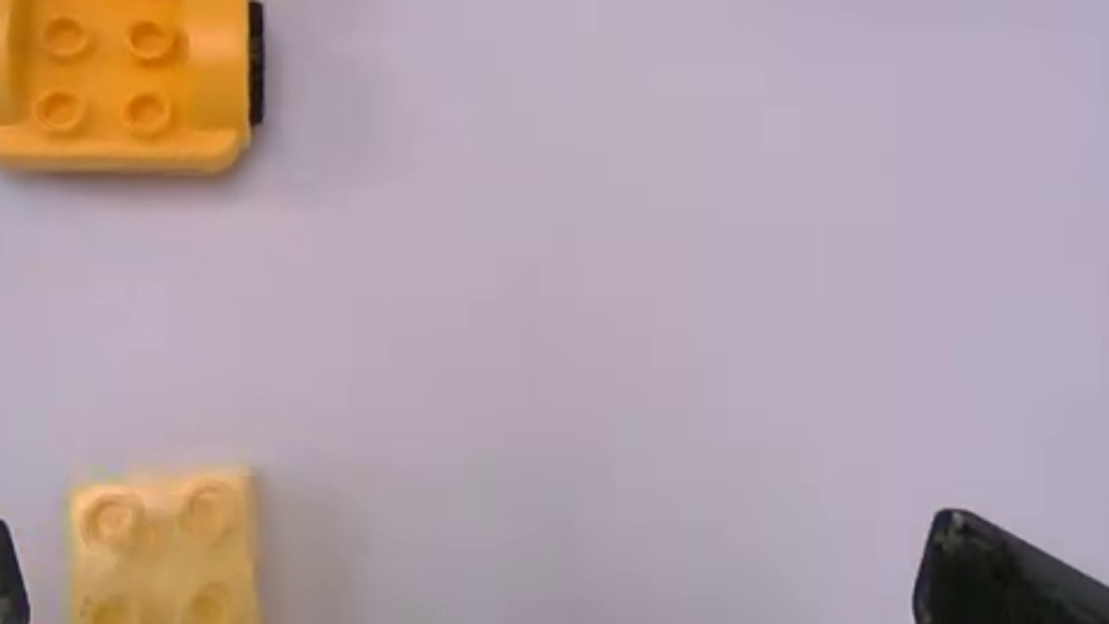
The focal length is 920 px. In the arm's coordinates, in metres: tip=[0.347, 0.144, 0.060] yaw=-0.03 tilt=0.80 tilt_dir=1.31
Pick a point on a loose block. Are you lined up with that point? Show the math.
Loose block: at (167, 615)
Going straight down, the gripper lands at: (365, 552)
Error right in the image ~ -0.036 m
Error up in the image ~ -0.010 m
Image right, in the arm's axes = (cos(yaw), sin(yaw)) = (cos(-0.03), sin(-0.03)) = (1.000, -0.030)
Image up, in the arm's axes = (-sin(yaw), cos(yaw)) = (0.030, 1.000)
Move = error right * image right + error up * image up = -0.036 * (1.000, -0.030) + (-0.010) * (0.030, 1.000) = (-0.036, -0.009) m
Goal = tip + move = (0.347, 0.144) + (-0.036, -0.009) = (0.311, 0.135) m
Distance to move = sqrt((-0.036)**2 + (-0.009)**2) = 0.037 m
Lined up (within 0.02 m)? 0.037 >= 0.02, so no
